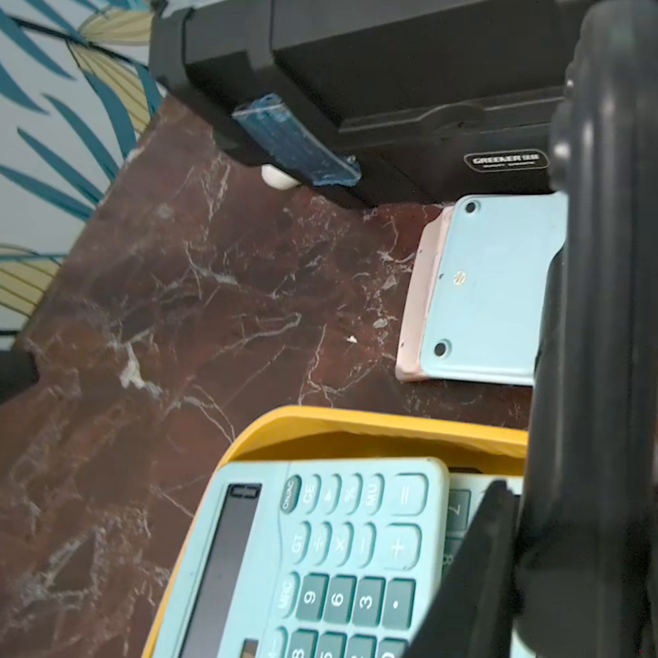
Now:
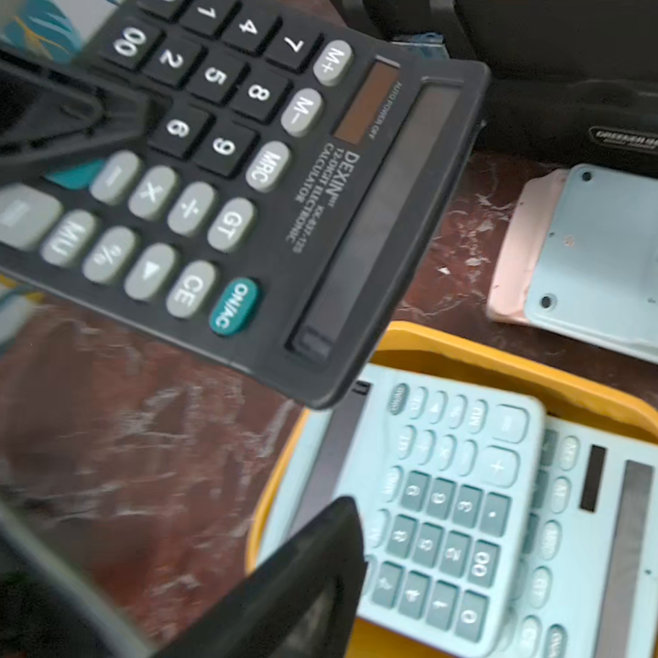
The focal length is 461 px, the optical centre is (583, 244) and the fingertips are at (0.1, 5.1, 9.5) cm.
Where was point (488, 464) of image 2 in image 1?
[388, 546]
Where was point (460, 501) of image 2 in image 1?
[361, 597]
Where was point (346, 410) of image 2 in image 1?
[235, 520]
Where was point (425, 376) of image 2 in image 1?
[319, 461]
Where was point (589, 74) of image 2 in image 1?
[434, 101]
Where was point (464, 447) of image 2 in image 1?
[362, 532]
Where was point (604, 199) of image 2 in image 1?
[491, 227]
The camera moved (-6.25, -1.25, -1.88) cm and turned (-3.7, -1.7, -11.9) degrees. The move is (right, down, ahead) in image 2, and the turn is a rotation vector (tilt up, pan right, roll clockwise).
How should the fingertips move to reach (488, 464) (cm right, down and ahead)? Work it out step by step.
Match in image 1: (388, 546)
Lens distortion: small
With the camera's turn undone = (388, 546) rotated by (3.7, 1.7, 11.9) degrees = (358, 459)
Parallax in x = 358 - 488 = -130 px
Pixels from centre = 358 - 583 = -225 px
Depth = (focal length * move right - pixels from centre * move ahead) / parallax = (461 * (-6.25) - (-225) * (-1.88)) / (-130) = (-2881.25 - 423) / (-130) = -3304.25 / (-130) = 25.4 cm
Right of the camera ≈ -5.3 cm
Down from the camera ≈ 11.3 cm
Offset = (right, down, depth) - fingertips = (-5.3, 11.3, 25.4) - (0.1, 5.1, 9.5) = (-5.4, 6.2, 15.9) cm
Between the fingers? no
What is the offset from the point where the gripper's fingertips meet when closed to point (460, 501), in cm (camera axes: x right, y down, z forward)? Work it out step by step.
Match in image 1: (361, 597)
Lens distortion: small
With the camera's turn undone = (361, 597) rotated by (3.7, 1.7, 11.9) degrees = (326, 499)
Parallax in x = 326 - 460 = -134 px
Pixels from centre = 326 - 583 = -257 px
Depth = (focal length * move right - pixels from centre * move ahead) / parallax = (461 * (-6.25) - (-257) * (-1.88)) / (-134) = (-2881.25 - 483.16) / (-134) = -3364.41 / (-134) = 25.1 cm
Right of the camera ≈ -6.7 cm
Down from the camera ≈ 13.1 cm
Offset = (right, down, depth) - fingertips = (-6.7, 13.1, 25.1) - (0.1, 5.1, 9.5) = (-6.8, 8.0, 15.6) cm
Between the fingers? no
